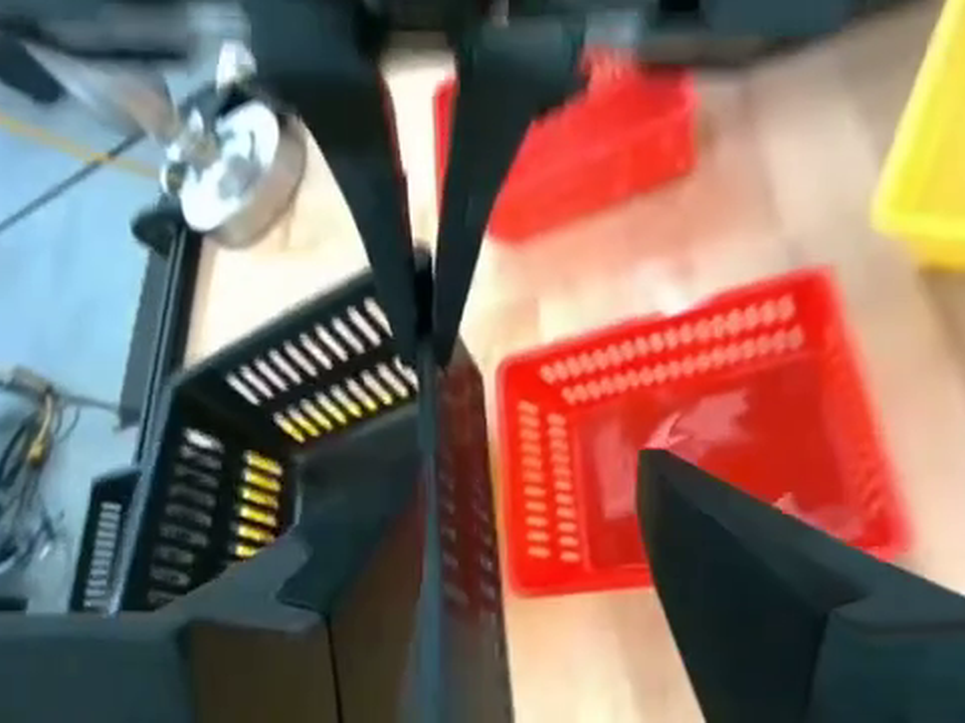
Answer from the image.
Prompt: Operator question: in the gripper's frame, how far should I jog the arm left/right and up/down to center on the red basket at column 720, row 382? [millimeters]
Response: right by 103 mm / down by 57 mm

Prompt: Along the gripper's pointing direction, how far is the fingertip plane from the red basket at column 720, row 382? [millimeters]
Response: roughly 193 mm

